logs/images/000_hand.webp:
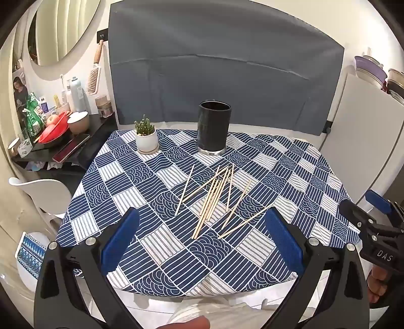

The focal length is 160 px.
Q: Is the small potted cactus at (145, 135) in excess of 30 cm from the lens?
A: yes
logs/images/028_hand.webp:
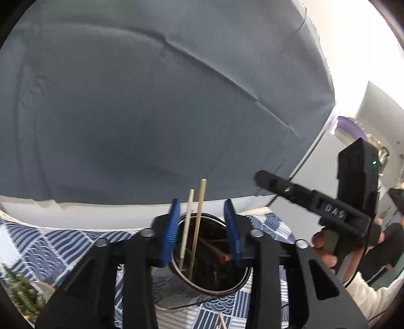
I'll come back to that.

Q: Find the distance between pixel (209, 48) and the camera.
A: Pixel (209, 48) is at a depth of 17.1 cm.
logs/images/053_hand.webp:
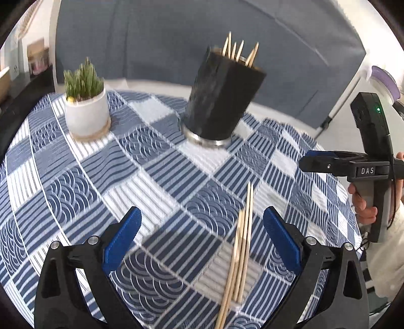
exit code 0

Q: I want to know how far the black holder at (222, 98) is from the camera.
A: The camera is separated from the black holder at (222, 98) by 21.5 cm.
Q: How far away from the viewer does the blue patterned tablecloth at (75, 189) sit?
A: From the lens, the blue patterned tablecloth at (75, 189) is about 15.3 cm away.
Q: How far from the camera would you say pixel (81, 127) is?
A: Measured from the camera, pixel (81, 127) is 17.3 cm away.
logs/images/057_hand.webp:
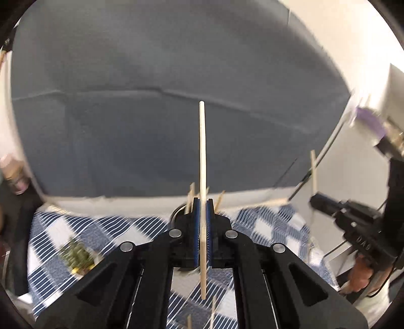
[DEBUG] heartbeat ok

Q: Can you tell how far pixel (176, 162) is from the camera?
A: Relative to the camera, pixel (176, 162) sits at a depth of 37.7 cm.
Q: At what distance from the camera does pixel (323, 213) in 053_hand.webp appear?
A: The estimated depth of pixel (323, 213) in 053_hand.webp from the camera is 28.8 cm.
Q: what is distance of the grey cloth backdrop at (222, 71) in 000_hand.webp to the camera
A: The estimated depth of the grey cloth backdrop at (222, 71) in 000_hand.webp from the camera is 54.6 cm.
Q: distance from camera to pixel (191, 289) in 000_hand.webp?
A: Pixel (191, 289) in 000_hand.webp has a depth from the camera of 22.3 cm.
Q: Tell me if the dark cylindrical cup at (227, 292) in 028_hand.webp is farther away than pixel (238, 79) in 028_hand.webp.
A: no
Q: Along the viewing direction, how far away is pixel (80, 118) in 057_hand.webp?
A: Pixel (80, 118) in 057_hand.webp has a depth from the camera of 22.4 cm.
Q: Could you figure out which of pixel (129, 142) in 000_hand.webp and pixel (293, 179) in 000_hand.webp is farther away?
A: Of pixel (129, 142) in 000_hand.webp and pixel (293, 179) in 000_hand.webp, the one sitting further away is pixel (129, 142) in 000_hand.webp.
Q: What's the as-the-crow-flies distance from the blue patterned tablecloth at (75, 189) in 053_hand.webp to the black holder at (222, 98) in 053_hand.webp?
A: The real-world distance between the blue patterned tablecloth at (75, 189) in 053_hand.webp and the black holder at (222, 98) in 053_hand.webp is approximately 24.3 cm.
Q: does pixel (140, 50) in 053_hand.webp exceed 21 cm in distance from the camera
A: yes
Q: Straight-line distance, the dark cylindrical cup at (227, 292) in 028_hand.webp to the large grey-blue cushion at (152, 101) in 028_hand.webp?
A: Taking depth into account, the dark cylindrical cup at (227, 292) in 028_hand.webp and the large grey-blue cushion at (152, 101) in 028_hand.webp are 23.9 cm apart.
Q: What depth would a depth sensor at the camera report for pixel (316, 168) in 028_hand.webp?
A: From where the picture was taken, pixel (316, 168) in 028_hand.webp is about 67.5 cm away.
